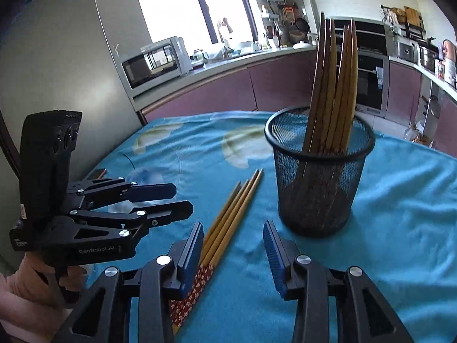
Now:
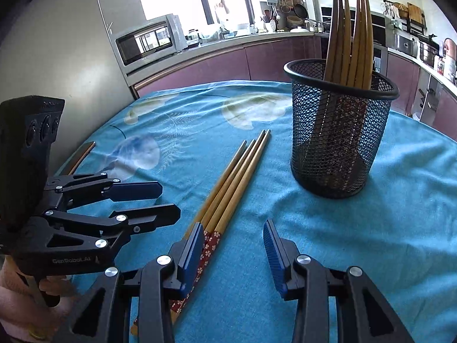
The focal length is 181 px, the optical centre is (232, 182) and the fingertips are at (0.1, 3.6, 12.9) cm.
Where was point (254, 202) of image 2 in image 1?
[243, 240]
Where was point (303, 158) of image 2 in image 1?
[287, 203]
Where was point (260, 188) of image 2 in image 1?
[249, 227]
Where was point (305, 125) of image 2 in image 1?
[287, 181]
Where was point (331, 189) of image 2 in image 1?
[311, 229]
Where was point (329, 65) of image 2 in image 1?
[313, 110]
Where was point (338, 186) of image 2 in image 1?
[317, 227]
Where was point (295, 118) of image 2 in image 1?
[278, 175]
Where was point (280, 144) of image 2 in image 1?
[271, 184]
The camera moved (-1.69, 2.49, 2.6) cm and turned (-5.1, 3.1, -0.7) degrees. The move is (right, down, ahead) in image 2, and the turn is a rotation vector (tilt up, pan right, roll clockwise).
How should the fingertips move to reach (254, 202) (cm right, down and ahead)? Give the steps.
In image 1: (243, 240)
Lens distortion: small
Corrected for the turn = (243, 240) rotated by (5.1, -3.1, 0.7) degrees = (232, 223)
Shift in x = 232 − 254 = -22 px
Pixels from centre = 232 − 232 = 0 px
Depth = (focal length × move right − pixels from centre × move ahead) / shift = (181 × (-1.69) − 0 × 2.6) / (-22) = (-305.89 − 0) / (-22) = -305.89 / (-22) = 13.9 cm
Right of the camera = (x − centre x) × depth / focal length = (254 − 232) × 13.9 / 181 = 1.7 cm
Down from the camera = (y − centre y) × depth / focal length = (202 − 182) × 13.9 / 181 = 1.5 cm
From the fingertips = (right, down, depth) − fingertips = (1.7, 1.5, 13.9) − (0.1, 3.6, 12.9) = (1.6, -2.1, 1.0) cm
Would the fingertips close on that exact spot? maybe
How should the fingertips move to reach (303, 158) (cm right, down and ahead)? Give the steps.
In image 1: (287, 203)
Lens distortion: too large to triangulate
Depth ≈ 13.7 cm
Right of the camera ≈ 5.7 cm
Down from the camera ≈ -1.9 cm
From the fingertips = (right, down, depth) − fingertips = (5.7, -1.9, 13.7) − (0.1, 3.6, 12.9) = (5.6, -5.5, 0.8) cm
Would the fingertips close on that exact spot? no
